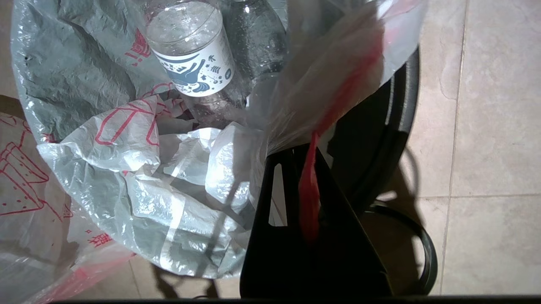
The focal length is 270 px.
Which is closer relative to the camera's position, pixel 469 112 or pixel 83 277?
pixel 469 112

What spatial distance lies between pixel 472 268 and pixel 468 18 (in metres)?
0.409

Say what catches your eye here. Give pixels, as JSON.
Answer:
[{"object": "clear plastic bottle", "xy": [190, 51]}]

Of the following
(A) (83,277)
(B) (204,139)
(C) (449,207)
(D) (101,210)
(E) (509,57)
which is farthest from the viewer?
(A) (83,277)

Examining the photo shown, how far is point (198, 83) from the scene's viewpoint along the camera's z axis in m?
0.238

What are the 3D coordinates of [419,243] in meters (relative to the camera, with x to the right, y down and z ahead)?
(0.260, 0.158, 0.470)

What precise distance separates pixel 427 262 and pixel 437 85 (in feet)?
0.992

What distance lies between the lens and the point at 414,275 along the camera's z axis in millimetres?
488

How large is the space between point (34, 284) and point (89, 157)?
1.482ft

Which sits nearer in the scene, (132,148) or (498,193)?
(132,148)

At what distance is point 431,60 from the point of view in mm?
380

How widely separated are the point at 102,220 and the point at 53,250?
15.14 inches

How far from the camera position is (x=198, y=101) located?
0.254 metres

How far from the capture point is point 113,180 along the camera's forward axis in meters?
0.196

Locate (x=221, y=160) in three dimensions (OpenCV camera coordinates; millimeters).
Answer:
(-37, 5, 206)

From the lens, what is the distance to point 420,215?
45.4 cm

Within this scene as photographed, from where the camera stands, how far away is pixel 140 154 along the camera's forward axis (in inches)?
7.69

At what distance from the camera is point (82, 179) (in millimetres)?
192
